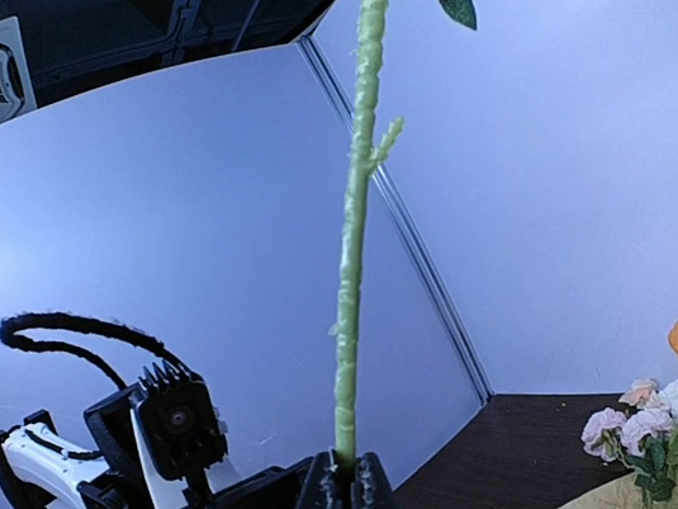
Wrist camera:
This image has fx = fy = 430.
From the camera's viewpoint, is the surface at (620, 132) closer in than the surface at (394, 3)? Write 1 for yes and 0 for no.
1
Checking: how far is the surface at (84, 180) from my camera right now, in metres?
0.652 m
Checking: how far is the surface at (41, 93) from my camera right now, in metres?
2.418 m
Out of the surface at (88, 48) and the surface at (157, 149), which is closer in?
The surface at (157, 149)
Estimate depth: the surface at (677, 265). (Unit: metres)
0.494 m
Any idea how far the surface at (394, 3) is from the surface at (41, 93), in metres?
2.889 m
